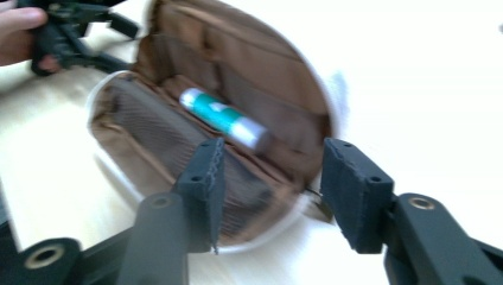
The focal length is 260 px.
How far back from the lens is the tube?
21.7 centimetres
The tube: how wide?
2.2 centimetres
